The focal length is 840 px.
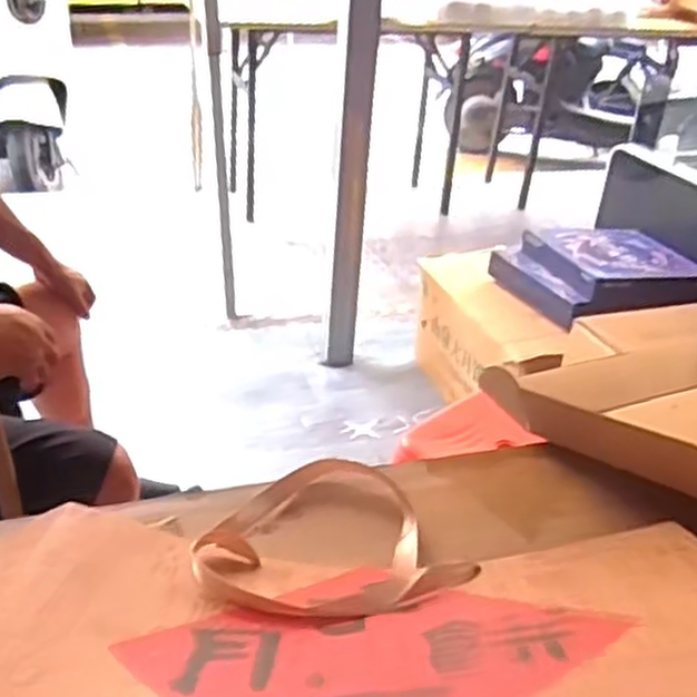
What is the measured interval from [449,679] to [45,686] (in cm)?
23.2

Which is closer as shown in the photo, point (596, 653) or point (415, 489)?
point (596, 653)

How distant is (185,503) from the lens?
0.73 metres

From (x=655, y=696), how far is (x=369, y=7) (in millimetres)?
1897

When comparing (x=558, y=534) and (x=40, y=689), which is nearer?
(x=40, y=689)

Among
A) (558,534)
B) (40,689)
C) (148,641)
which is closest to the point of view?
(40,689)

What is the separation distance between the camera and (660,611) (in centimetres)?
50.2

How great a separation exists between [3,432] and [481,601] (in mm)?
761

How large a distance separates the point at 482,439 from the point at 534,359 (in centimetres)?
55.0

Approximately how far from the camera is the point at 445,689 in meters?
0.43

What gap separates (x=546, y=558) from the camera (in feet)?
2.07

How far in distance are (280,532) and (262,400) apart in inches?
60.69

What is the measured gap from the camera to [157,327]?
2.69 meters

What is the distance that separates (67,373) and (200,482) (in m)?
0.42

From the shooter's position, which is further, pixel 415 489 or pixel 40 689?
pixel 415 489

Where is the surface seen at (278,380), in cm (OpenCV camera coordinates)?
(-19.2, 9.9, 230.3)

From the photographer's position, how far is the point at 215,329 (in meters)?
2.72

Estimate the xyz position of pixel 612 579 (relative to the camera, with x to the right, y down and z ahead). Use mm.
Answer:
(183, 162, 566)

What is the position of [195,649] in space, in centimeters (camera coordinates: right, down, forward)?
(-9.9, 19.5, 51.2)

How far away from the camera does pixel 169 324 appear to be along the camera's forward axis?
2733mm

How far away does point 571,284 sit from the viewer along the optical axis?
2059mm

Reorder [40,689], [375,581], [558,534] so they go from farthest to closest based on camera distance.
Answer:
[558,534]
[375,581]
[40,689]

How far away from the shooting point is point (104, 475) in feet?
3.82
